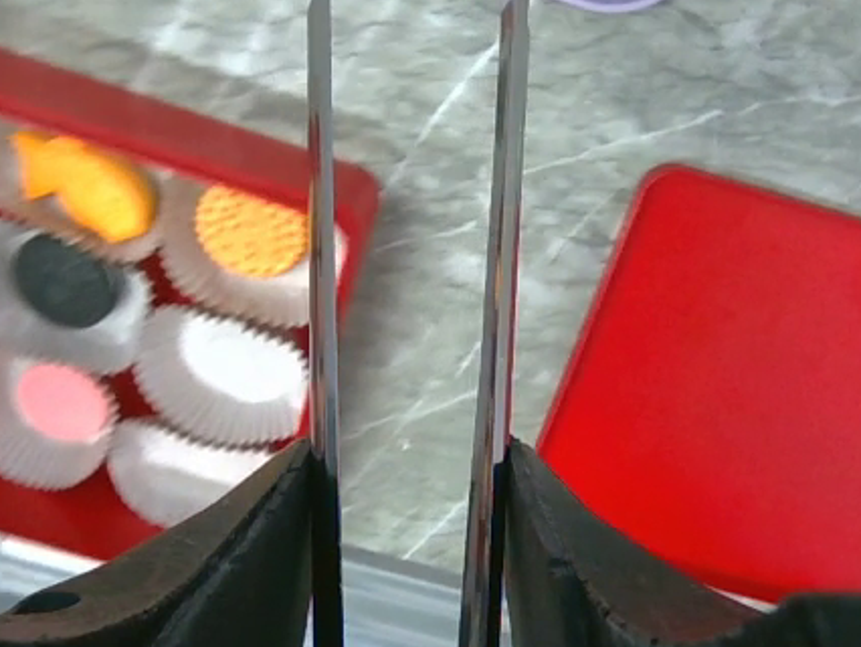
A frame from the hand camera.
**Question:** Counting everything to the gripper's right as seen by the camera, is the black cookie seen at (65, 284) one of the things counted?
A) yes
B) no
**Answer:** B)

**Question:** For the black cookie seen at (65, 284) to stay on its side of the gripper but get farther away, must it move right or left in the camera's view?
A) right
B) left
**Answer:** B)

